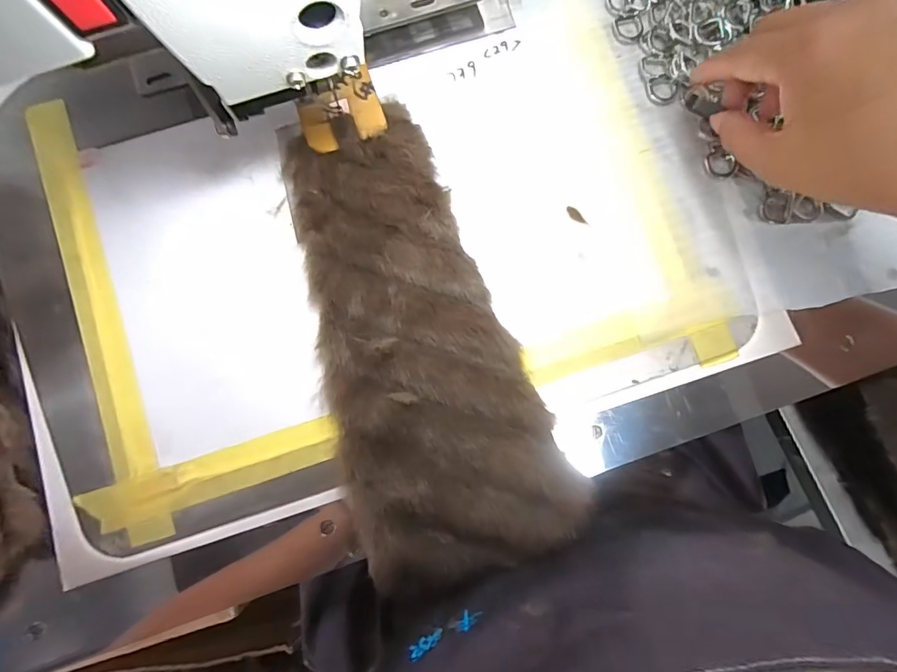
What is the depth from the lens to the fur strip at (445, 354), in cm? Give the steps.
Edge pixels: (299, 136), (467, 578)
Actual span across the view ≈ 26.6 cm
Span in the image = √((467 − 299)² + (578 − 136)²) = 473 px
Focal length ≈ 450 px
Depth = focal length × actual span / span in the image = 450 × 26.6 / 473 = 25.3 cm
